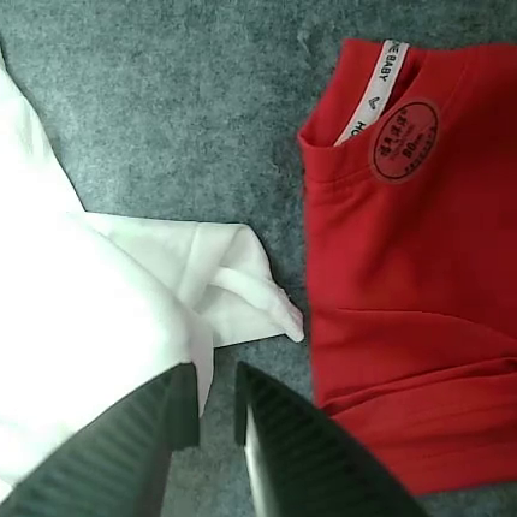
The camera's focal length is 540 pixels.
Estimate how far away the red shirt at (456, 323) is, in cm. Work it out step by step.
Actual size ≈ 19.3 cm
Opposite edges: (456, 51), (456, 487)
Size in pixels = 487 − 51 = 436 px
Depth = focal length × actual size ÷ size in pixels = 540 × 19.3 ÷ 436 = 23.9 cm
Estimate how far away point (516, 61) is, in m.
0.218
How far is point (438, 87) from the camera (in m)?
0.219
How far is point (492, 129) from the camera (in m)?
0.224
